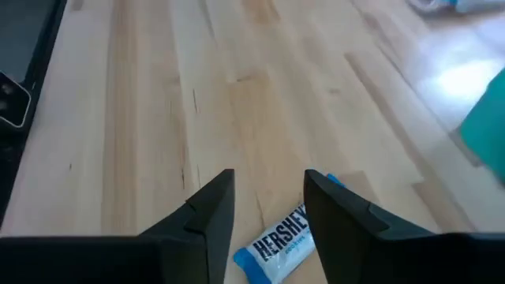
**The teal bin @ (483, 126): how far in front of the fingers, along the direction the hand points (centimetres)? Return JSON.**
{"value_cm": 9.0}

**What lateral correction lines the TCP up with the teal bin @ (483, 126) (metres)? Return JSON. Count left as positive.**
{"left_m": -0.166}

